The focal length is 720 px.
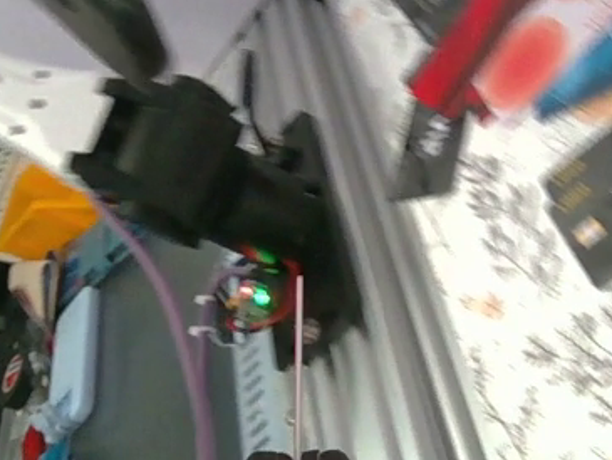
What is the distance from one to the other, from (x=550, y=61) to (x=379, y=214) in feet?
0.426

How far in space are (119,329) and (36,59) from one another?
27.7 centimetres

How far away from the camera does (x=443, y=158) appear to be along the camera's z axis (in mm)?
408

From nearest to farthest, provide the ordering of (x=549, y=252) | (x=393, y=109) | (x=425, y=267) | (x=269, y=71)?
1. (x=549, y=252)
2. (x=425, y=267)
3. (x=393, y=109)
4. (x=269, y=71)

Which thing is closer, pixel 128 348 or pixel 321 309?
pixel 321 309

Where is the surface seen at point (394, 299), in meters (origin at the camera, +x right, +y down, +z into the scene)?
(0.048, 0.038, 0.396)

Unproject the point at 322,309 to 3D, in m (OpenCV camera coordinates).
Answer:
(0.010, 0.048, 0.433)

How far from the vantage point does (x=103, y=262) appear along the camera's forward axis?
2.386ft

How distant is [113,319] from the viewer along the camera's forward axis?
69.3 centimetres

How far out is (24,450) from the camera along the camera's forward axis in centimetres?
71.8

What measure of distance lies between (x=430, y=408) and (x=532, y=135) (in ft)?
0.472

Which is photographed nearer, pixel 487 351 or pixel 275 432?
pixel 487 351

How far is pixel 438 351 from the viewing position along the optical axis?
14.01 inches

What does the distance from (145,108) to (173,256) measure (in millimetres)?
260

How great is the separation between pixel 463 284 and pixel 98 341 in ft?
1.462

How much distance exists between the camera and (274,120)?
1.937 ft

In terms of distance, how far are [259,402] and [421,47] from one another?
0.249 meters

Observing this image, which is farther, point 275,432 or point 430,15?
point 430,15

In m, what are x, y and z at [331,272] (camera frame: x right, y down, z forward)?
(0.015, 0.026, 0.441)

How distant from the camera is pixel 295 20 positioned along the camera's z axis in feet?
2.064

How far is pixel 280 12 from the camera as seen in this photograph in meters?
0.662

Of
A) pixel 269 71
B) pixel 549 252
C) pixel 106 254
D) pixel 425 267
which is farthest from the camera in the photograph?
pixel 106 254

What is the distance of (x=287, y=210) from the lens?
1.459ft
